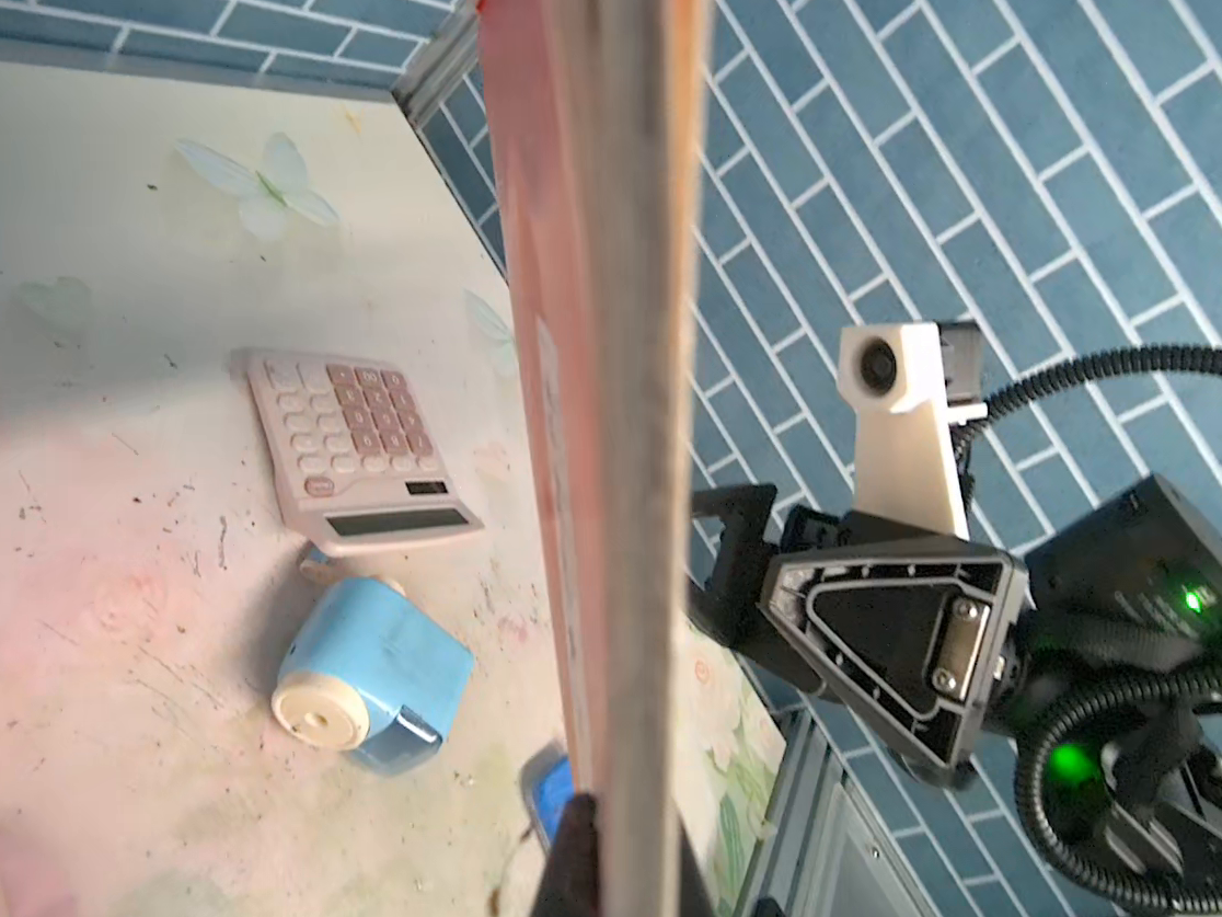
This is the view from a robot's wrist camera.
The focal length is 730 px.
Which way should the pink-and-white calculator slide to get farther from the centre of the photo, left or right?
left
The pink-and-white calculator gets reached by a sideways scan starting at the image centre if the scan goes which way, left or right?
left
